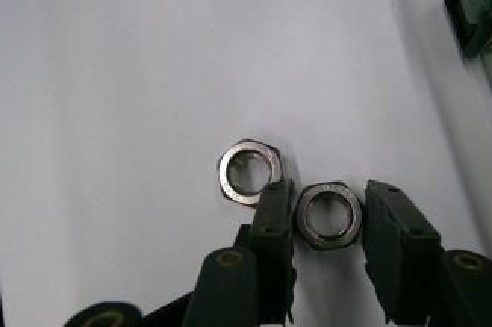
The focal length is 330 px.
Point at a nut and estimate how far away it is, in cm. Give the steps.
Location: (333, 191)
Edges: (323, 184), (334, 248)
Apparent size = sqrt((334 - 323)^2 + (248 - 184)^2) = 65 px
True size: about 1.8 cm
Distance from the camera = focal length * true size / apparent size = 330 * 1.8 / 65 = 9.1 cm
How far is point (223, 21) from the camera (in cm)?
12.6
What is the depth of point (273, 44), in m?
0.12
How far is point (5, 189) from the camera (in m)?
0.12
